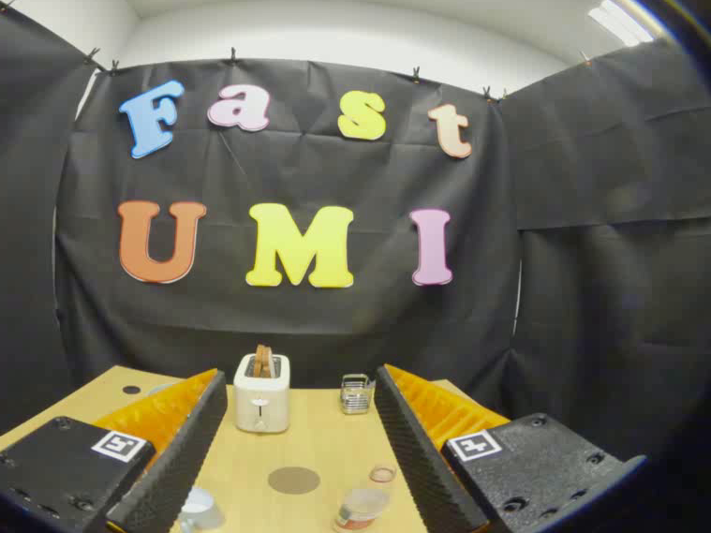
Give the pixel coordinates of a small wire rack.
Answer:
(356,393)

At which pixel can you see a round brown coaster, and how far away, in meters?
(293, 480), 0.449 meters

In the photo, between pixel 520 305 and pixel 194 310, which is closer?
pixel 194 310

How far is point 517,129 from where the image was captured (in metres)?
1.090

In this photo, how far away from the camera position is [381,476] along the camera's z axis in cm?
28.9

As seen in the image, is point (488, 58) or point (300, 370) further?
point (488, 58)

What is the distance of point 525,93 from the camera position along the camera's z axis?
0.988m

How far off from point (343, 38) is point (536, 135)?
3.152 feet

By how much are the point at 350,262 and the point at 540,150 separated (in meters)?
0.941

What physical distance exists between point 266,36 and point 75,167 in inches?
40.45

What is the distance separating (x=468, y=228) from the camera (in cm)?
111.7

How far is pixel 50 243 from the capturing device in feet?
2.312

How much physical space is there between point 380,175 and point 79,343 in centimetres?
134.6

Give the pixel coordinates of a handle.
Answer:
(199, 510)

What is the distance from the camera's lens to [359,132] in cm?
102.6

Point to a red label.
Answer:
(358, 523)

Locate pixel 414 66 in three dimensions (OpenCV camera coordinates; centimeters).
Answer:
(31.8, -101.2, 108.9)

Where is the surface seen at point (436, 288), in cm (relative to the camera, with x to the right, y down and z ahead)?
(29.1, 9.3, 107.5)

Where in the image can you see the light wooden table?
(311, 513)

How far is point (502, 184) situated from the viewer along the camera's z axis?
113.9 centimetres

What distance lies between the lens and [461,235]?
1.102m

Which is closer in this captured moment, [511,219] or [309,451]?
[309,451]
